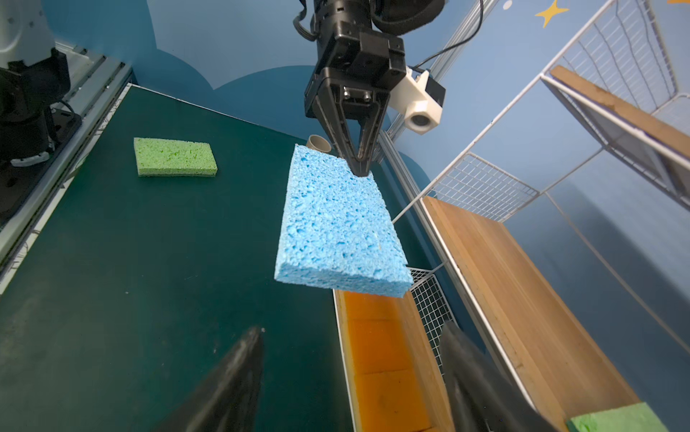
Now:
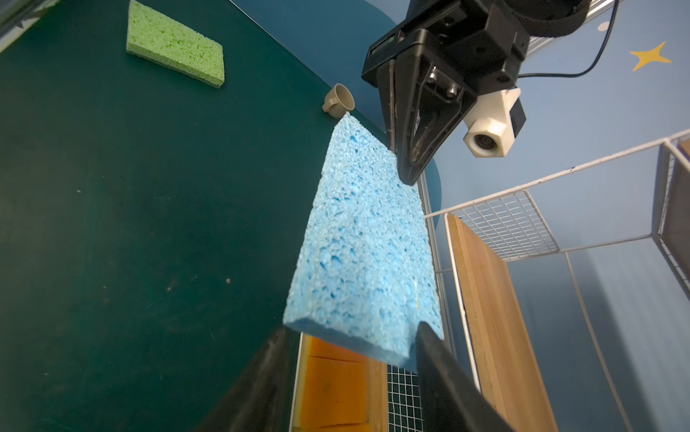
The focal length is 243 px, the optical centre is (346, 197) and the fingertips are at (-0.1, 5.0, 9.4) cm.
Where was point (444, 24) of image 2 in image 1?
[338, 58]
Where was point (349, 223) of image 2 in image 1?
[308, 209]
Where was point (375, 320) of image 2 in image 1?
[339, 259]
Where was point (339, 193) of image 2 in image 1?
[297, 194]
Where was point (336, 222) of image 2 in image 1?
[297, 210]
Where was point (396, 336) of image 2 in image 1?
[360, 266]
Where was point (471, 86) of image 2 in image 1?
[380, 87]
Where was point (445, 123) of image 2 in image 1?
[373, 120]
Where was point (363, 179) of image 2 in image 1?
[317, 181]
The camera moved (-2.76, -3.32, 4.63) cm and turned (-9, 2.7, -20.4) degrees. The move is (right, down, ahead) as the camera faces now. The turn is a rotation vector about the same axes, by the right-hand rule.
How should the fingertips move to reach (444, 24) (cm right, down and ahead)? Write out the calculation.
Match in image 1: (338, 58)
Lens distortion: small, but non-square pixels can throw off triangulation
Depth: about 15.1 cm
Right of the camera: about 6.0 cm
Down from the camera: about -10.0 cm
Offset = (right, down, depth) - fingertips = (6.0, -10.0, 15.1) - (-0.1, 5.0, 9.4) = (6.1, -15.0, 5.7) cm
Is that point where the fingertips would close? no
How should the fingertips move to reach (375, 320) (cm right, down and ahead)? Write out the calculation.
Match in image 1: (339, 259)
Lens distortion: small
Without the rotation = (339, 259) rotated by (9, -2.7, 20.4) degrees = (314, 212)
Parallax in y = 212 - 320 = -108 px
Pixels from centre = 212 - 197 = 15 px
Depth = (focal length * move down - pixels from centre * move ahead) / parallax = (243 * (-3.32) - 15 * 4.63) / (-108) = (-806.76 - 69.45) / (-108) = -876.21 / (-108) = 8.1 cm
Right of the camera: about 1.0 cm
Down from the camera: about 3.9 cm
Offset = (right, down, depth) - fingertips = (1.0, 3.9, 8.1) - (-0.1, 5.0, 9.4) = (1.1, -1.1, -1.3) cm
Is that point where the fingertips would close? maybe
